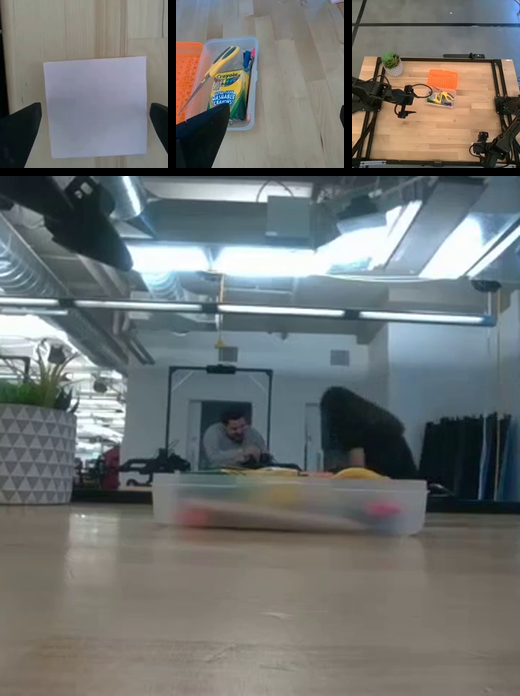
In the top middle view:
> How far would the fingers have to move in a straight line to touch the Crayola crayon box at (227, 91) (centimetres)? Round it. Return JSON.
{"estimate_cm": 21}
